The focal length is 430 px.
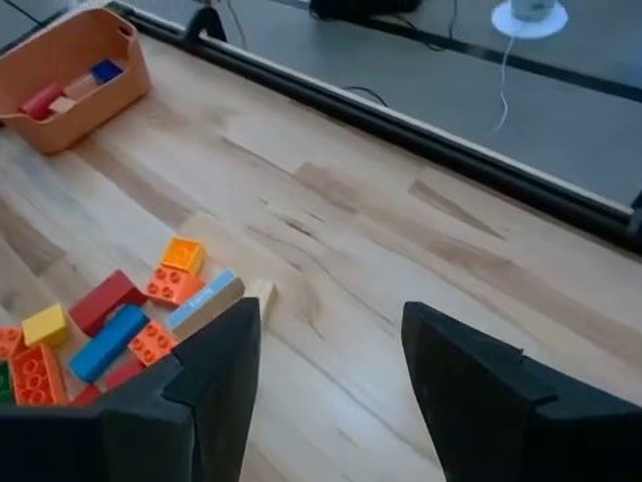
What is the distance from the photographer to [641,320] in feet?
1.161

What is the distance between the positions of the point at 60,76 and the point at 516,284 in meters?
0.653

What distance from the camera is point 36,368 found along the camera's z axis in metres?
0.365

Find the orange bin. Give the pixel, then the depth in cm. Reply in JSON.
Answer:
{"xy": [60, 87], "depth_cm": 60.5}

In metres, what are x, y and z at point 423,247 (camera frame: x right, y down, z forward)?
(0.095, 0.006, 0.413)

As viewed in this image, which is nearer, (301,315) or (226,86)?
(301,315)

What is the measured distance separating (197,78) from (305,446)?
1.646ft

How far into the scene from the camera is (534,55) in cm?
180.6

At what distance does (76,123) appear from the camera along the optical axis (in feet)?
1.770

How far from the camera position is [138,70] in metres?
0.560

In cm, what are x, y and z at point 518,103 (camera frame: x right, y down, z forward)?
(73.7, -51.4, 166.9)

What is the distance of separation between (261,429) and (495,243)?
0.862ft

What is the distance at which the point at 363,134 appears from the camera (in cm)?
50.3

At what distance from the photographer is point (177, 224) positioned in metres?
0.464

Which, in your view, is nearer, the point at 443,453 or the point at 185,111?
the point at 443,453

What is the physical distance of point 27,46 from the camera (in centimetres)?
56.1

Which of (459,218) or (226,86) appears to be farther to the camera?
(226,86)

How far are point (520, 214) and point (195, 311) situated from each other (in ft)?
1.031
